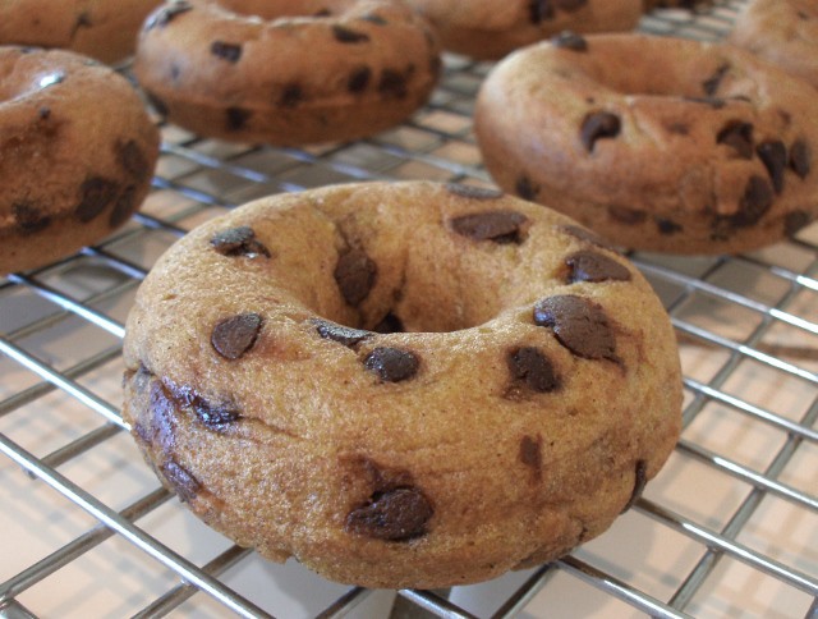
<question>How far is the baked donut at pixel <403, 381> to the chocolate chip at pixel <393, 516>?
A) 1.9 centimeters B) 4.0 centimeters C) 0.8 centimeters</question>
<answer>A</answer>
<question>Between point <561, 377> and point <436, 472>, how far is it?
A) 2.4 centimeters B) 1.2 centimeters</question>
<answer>A</answer>
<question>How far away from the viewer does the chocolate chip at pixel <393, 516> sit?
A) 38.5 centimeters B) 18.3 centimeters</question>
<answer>B</answer>
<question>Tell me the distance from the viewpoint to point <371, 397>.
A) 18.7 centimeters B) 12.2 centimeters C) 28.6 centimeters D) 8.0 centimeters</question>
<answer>A</answer>
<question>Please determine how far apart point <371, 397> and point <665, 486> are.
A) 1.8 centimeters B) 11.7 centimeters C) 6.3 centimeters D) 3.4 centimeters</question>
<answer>C</answer>
